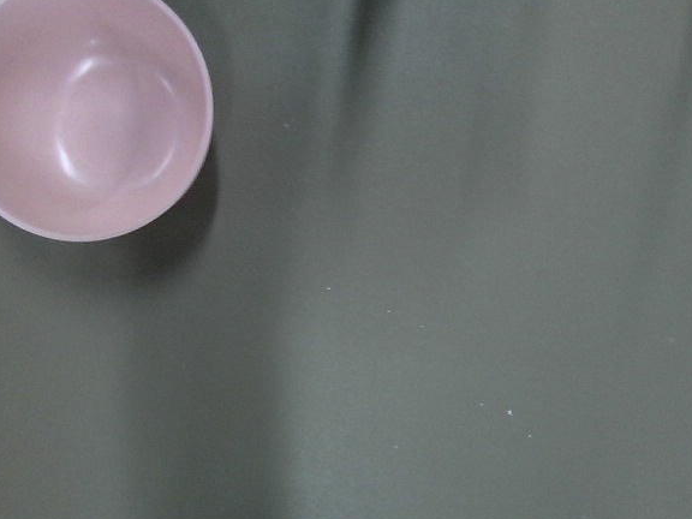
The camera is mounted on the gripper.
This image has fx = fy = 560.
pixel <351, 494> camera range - 35 centimetres
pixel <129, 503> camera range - 34 centimetres
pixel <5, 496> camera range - 34 centimetres
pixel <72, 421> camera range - 34 centimetres
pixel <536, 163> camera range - 34 centimetres
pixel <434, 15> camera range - 33 centimetres
